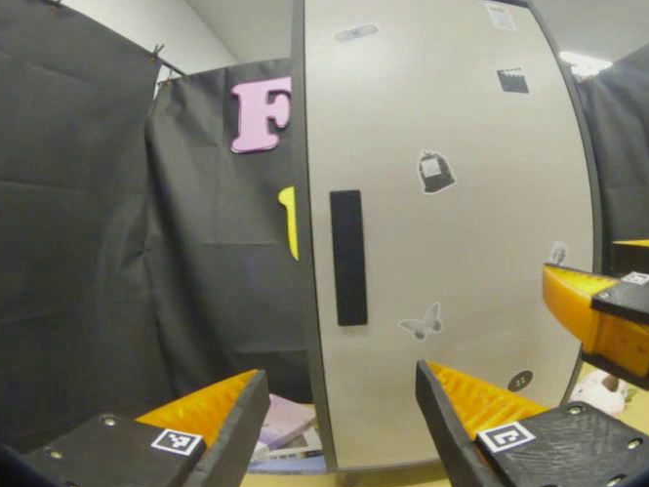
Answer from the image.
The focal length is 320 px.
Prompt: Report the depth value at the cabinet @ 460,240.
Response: 31.4 centimetres

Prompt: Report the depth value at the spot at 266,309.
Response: 95.0 centimetres

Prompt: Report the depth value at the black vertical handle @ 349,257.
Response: 29.5 centimetres

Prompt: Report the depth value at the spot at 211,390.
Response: 11.6 centimetres

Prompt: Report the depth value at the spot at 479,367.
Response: 32.6 centimetres

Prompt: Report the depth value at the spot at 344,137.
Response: 31.4 centimetres

